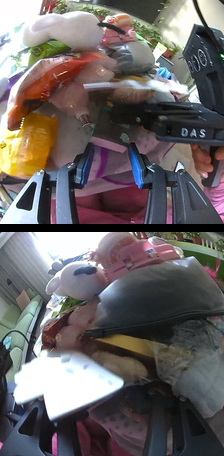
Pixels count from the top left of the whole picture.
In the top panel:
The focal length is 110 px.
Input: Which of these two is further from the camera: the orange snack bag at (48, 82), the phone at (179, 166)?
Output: the phone
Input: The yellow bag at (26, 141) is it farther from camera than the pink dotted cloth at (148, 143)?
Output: nope
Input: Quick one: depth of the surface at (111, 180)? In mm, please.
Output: 170 millimetres
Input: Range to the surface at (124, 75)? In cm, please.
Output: 13.5 centimetres
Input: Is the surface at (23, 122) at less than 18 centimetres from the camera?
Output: yep
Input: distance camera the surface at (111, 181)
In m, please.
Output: 0.171 metres
